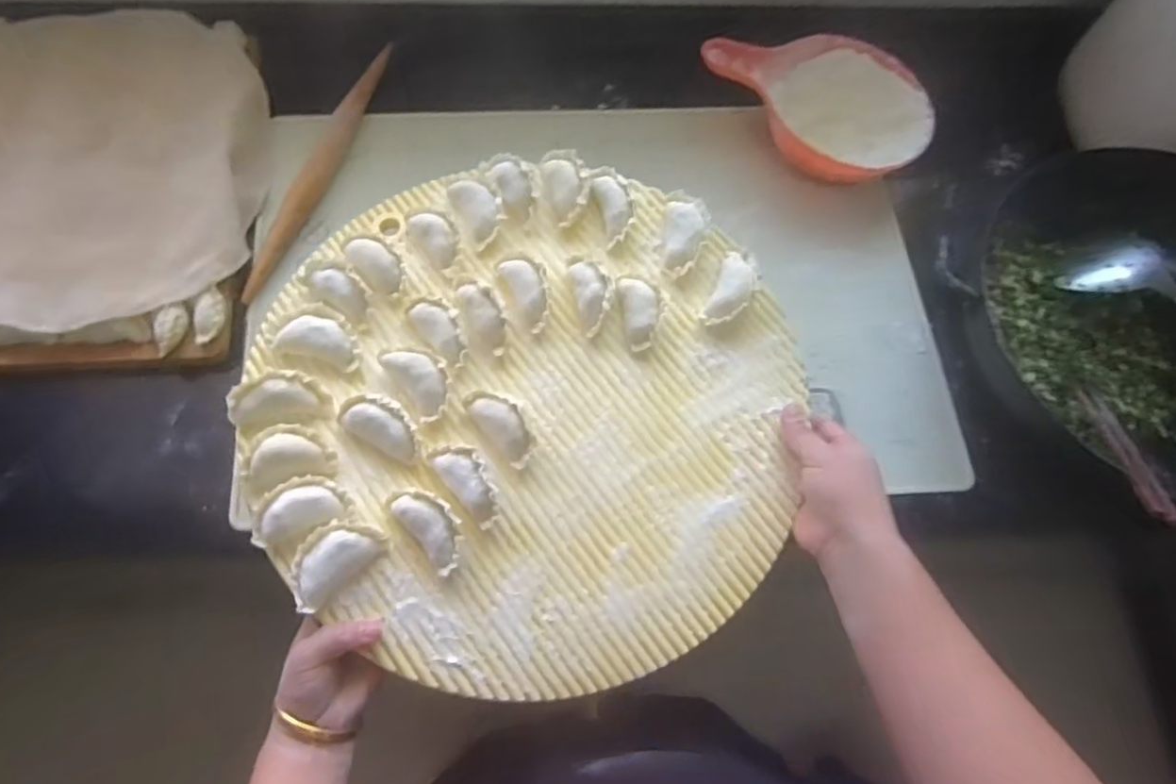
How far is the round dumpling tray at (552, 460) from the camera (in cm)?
46.9
